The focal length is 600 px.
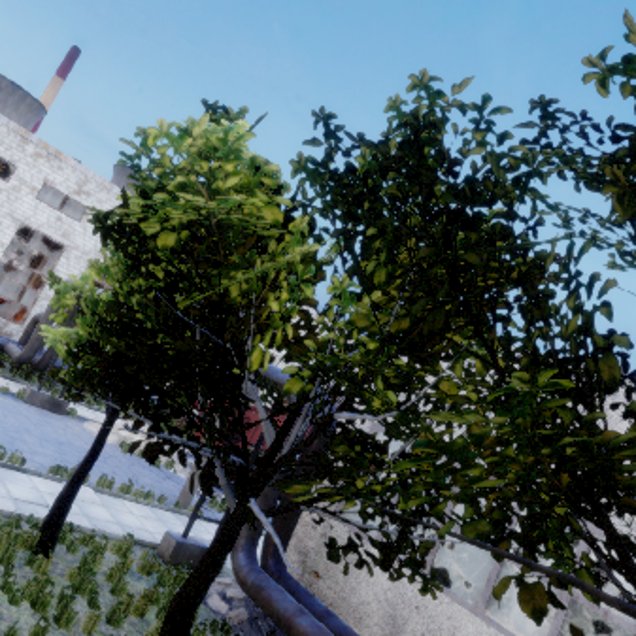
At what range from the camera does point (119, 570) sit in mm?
12643

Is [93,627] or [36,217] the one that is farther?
[36,217]

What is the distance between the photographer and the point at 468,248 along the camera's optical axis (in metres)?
5.22

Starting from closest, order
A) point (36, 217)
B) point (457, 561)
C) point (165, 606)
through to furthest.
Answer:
1. point (165, 606)
2. point (457, 561)
3. point (36, 217)

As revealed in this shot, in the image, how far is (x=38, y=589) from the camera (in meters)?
10.1

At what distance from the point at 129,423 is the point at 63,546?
1372 cm

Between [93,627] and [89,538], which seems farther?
[89,538]

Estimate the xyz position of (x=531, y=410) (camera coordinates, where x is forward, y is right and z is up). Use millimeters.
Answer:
(4278, 1401, -581)

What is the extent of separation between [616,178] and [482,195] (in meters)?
1.00

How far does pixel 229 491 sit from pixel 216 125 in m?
7.07

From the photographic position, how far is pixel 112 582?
12.5 meters

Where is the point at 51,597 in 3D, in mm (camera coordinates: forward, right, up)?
(10067, -4405, -4504)

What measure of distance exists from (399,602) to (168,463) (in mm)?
13732

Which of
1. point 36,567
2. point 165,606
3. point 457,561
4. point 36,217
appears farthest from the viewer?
point 36,217

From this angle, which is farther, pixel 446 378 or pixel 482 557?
pixel 482 557

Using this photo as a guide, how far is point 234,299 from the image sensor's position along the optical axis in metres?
7.06

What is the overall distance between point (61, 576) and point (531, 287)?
10.4m

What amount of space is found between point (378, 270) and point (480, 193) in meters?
1.21

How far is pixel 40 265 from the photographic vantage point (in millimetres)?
49653

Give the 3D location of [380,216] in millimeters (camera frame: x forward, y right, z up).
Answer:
(5722, 567, 1001)

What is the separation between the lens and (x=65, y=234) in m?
33.1

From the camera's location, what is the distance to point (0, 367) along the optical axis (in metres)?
28.5

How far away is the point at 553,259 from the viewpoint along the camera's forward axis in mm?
6245
